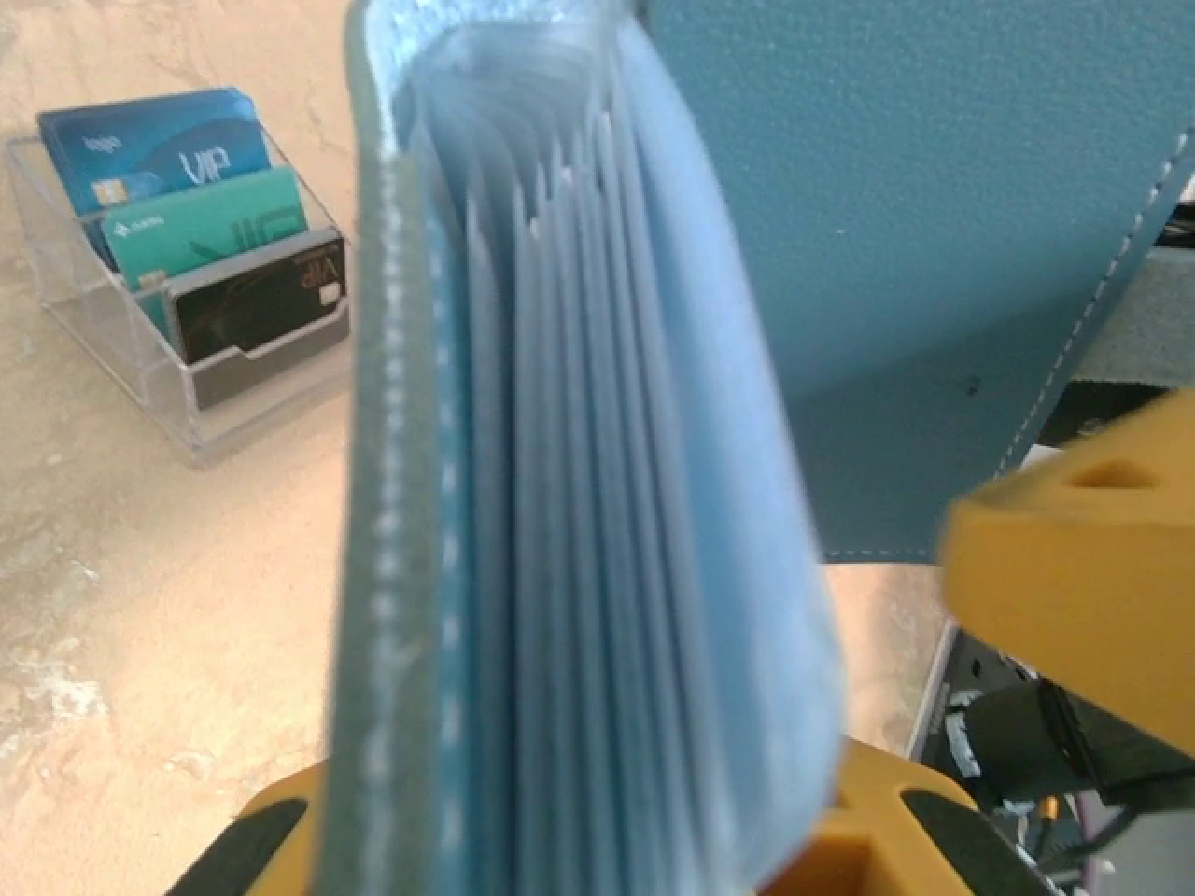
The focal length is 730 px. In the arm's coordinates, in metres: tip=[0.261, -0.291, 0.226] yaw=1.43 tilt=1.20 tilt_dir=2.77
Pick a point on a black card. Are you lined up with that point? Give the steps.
Black card: at (267, 301)
Going straight down, the gripper lands: below the image
Gap right in the image: about -0.065 m
Gap up in the image: about 0.205 m
Image right, in the arm's axes = (cos(yaw), sin(yaw)) = (cos(1.43), sin(1.43)) = (0.140, 0.990)
Image up, in the arm's axes = (-sin(yaw), cos(yaw)) = (-0.990, 0.140)
Move = gap right * image right + gap up * image up = -0.065 * (0.140, 0.990) + 0.205 * (-0.990, 0.140) = (-0.212, -0.036) m
Target = tip + move = (0.261, -0.291) + (-0.212, -0.036) = (0.049, -0.327) m
Distance to move = sqrt((-0.212)^2 + (-0.036)^2) = 0.215 m
Lined up (within 0.02 m)? 0.215 >= 0.02, so no
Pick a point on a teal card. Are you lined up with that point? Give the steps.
Teal card: at (211, 228)
Going straight down, the gripper lands: below the image
Gap right in the image: about -0.095 m
Gap up in the image: about 0.223 m
Image right, in the arm's axes = (cos(yaw), sin(yaw)) = (cos(1.43), sin(1.43)) = (0.140, 0.990)
Image up, in the arm's axes = (-sin(yaw), cos(yaw)) = (-0.990, 0.140)
Move = gap right * image right + gap up * image up = -0.095 * (0.140, 0.990) + 0.223 * (-0.990, 0.140) = (-0.234, -0.063) m
Target = tip + move = (0.261, -0.291) + (-0.234, -0.063) = (0.027, -0.354) m
Distance to move = sqrt((-0.234)^2 + (-0.063)^2) = 0.242 m
Lined up (within 0.02 m)? 0.242 >= 0.02, so no
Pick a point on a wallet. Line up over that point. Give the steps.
Wallet: at (562, 469)
Going straight down, the gripper lands: below the image
Gap right in the image: about -0.028 m
Gap up in the image: about -0.001 m
Image right, in the arm's axes = (cos(yaw), sin(yaw)) = (cos(1.43), sin(1.43)) = (0.140, 0.990)
Image up, in the arm's axes = (-sin(yaw), cos(yaw)) = (-0.990, 0.140)
Move = gap right * image right + gap up * image up = -0.028 * (0.140, 0.990) + (-0.001) * (-0.990, 0.140) = (-0.003, -0.028) m
Target = tip + move = (0.261, -0.291) + (-0.003, -0.028) = (0.258, -0.319) m
Distance to move = sqrt((-0.003)^2 + (-0.028)^2) = 0.028 m
Lined up before moving (within 0.02 m)? 0.028 >= 0.02, so no
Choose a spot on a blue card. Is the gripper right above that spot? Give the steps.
Blue card: at (178, 157)
Going straight down, the gripper lands: below the image
Gap right in the image: about -0.117 m
Gap up in the image: about 0.245 m
Image right, in the arm's axes = (cos(yaw), sin(yaw)) = (cos(1.43), sin(1.43)) = (0.140, 0.990)
Image up, in the arm's axes = (-sin(yaw), cos(yaw)) = (-0.990, 0.140)
Move = gap right * image right + gap up * image up = -0.117 * (0.140, 0.990) + 0.245 * (-0.990, 0.140) = (-0.259, -0.082) m
Target = tip + move = (0.261, -0.291) + (-0.259, -0.082) = (0.002, -0.373) m
Distance to move = sqrt((-0.259)^2 + (-0.082)^2) = 0.272 m
Lined up (within 0.02 m)? 0.272 >= 0.02, so no
